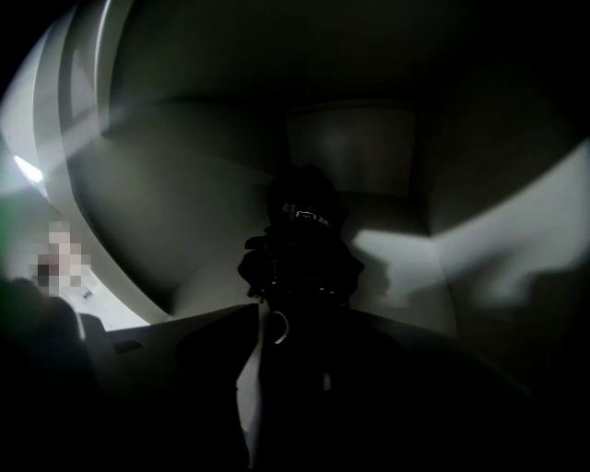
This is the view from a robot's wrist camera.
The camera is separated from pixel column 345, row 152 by 29.0 cm.
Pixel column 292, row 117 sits 28.8 cm from the camera.
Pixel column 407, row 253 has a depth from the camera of 15.7 cm.
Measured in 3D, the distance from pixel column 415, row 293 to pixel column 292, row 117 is 41.8 cm.
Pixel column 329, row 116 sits 25.8 cm from the camera.
